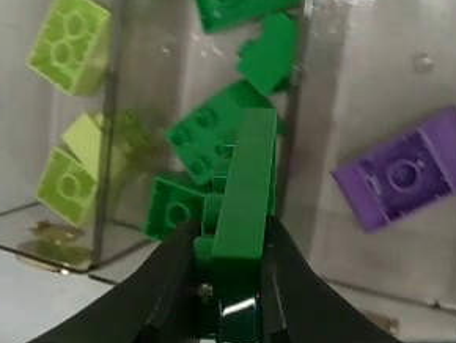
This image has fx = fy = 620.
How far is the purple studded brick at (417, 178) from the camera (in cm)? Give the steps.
Physical size ~ 3.0 cm
Edges: (396, 139), (430, 203)
Apparent size = sqrt((430 - 396)**2 + (203 - 139)**2) = 72 px
Depth = focal length * physical size / apparent size = 620 * 3.0 / 72 = 25.8 cm
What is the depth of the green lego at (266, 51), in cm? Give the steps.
Physical size ~ 3.3 cm
Edges: (262, 93), (271, 15)
Apparent size = sqrt((271 - 262)**2 + (93 - 15)**2) = 79 px
Depth = focal length * physical size / apparent size = 620 * 3.3 / 79 = 25.9 cm
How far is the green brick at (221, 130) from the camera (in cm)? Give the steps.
Physical size ~ 4.9 cm
Edges: (182, 161), (264, 97)
Apparent size = sqrt((264 - 182)**2 + (161 - 97)**2) = 104 px
Depth = focal length * physical size / apparent size = 620 * 4.9 / 104 = 29.2 cm
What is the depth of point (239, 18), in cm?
28.6
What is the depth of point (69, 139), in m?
0.305
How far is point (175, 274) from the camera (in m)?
0.105
